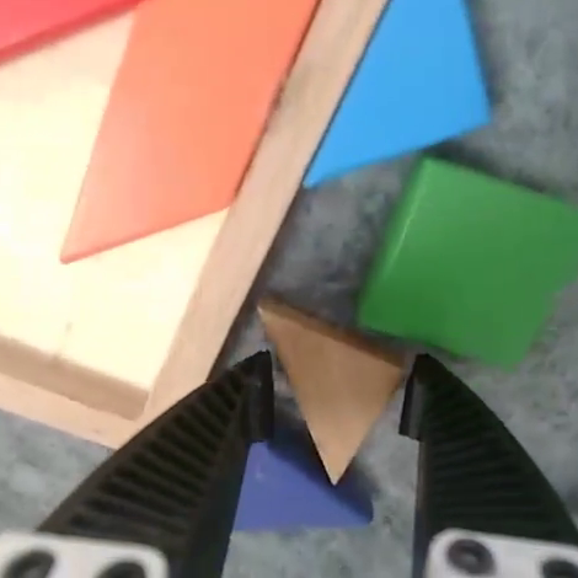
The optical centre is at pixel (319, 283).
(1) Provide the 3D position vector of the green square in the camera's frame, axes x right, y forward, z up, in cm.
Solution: [3.1, 10.5, 0.6]
